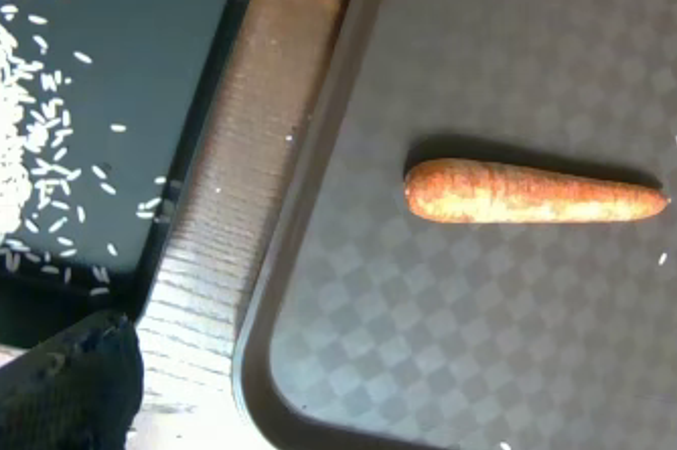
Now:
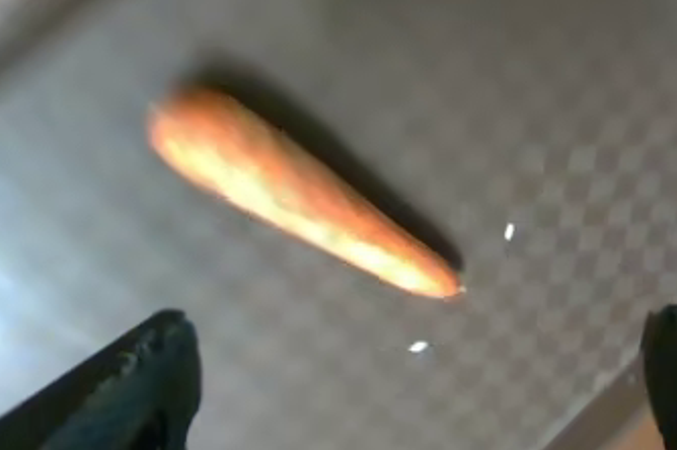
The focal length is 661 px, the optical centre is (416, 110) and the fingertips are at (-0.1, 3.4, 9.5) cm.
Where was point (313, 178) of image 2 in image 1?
[523, 179]
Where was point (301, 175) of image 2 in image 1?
[514, 181]
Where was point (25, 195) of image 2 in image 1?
[354, 287]
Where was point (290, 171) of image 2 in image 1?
[506, 182]
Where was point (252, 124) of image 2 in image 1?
[467, 166]
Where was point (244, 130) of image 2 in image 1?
[464, 172]
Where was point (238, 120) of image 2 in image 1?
[457, 168]
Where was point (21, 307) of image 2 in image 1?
[391, 359]
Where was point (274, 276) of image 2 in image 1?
[533, 259]
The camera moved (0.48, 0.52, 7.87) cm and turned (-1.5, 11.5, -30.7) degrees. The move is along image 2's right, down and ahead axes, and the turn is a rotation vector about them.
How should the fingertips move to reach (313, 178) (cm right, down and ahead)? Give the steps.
In image 1: (523, 179)
Lens distortion: small
Corrected for the turn = (523, 179) rotated by (1.5, -11.5, 30.7) degrees = (350, 172)
Disparity in x = 350 - 313 = 37 px
Pixels from centre = 350 - 416 = -66 px
Depth = (focal length · move right - pixels from centre · move ahead) / disparity = (661 · 0.48 - (-66) · 7.87) / 37 = (317.28 - (-519.42)) / 37 = 836.7 / 37 = 22.6 cm
Right of the camera = (x - centre x) · depth / focal length = (313 - 416) · 22.6 / 661 = -3.5 cm
Down from the camera = (y - centre y) · depth / focal length = (178 - 110) · 22.6 / 661 = 2.3 cm
From the fingertips = (right, down, depth) - fingertips = (-3.5, 2.3, 22.6) - (-0.1, 3.4, 9.5) = (-3.4, -1.1, 13.1) cm
Between the fingers? no
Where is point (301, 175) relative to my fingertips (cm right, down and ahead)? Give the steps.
In image 1: (514, 181)
Lens distortion: small
Corrected for the turn = (514, 181) rotated by (1.5, -11.5, 30.7) degrees = (342, 169)
Disparity in x = 342 - 301 = 41 px
Pixels from centre = 342 - 416 = -74 px
Depth = (focal length · move right - pixels from centre · move ahead) / disparity = (661 · 0.48 - (-74) · 7.87) / 41 = (317.28 - (-582.38)) / 41 = 899.66 / 41 = 21.9 cm
Right of the camera = (x - centre x) · depth / focal length = (301 - 416) · 21.9 / 661 = -3.8 cm
Down from the camera = (y - centre y) · depth / focal length = (175 - 110) · 21.9 / 661 = 2.2 cm
From the fingertips = (right, down, depth) - fingertips = (-3.8, 2.2, 21.9) - (-0.1, 3.4, 9.5) = (-3.7, -1.2, 12.4) cm
Between the fingers? no
